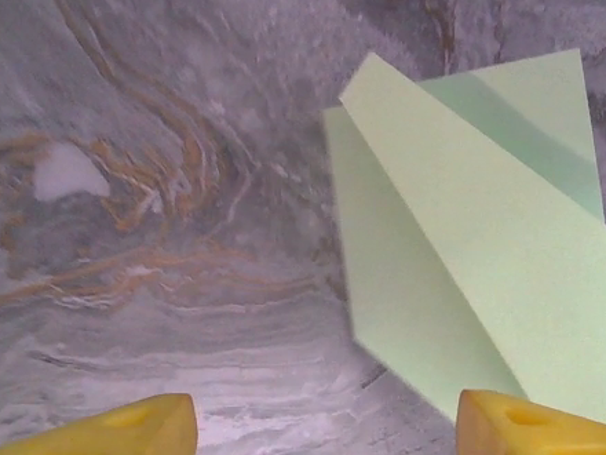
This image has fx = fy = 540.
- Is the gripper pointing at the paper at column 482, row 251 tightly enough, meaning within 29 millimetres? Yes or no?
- no
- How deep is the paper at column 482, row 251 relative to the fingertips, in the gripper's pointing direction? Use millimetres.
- roughly 82 millimetres
